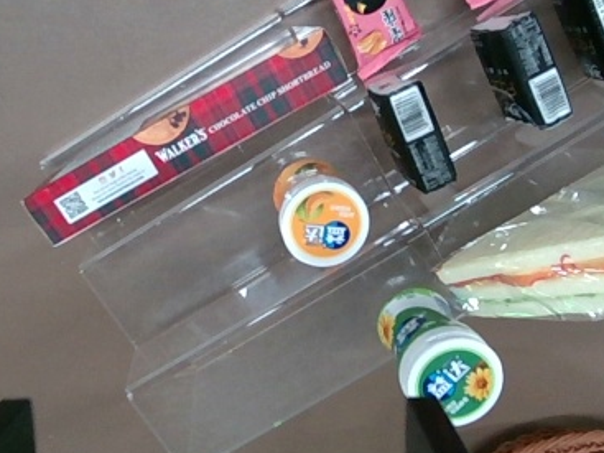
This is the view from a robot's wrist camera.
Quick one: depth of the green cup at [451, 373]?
~36.0 cm.
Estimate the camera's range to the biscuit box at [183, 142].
~42.7 cm.
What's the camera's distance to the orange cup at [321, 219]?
~39.1 cm.
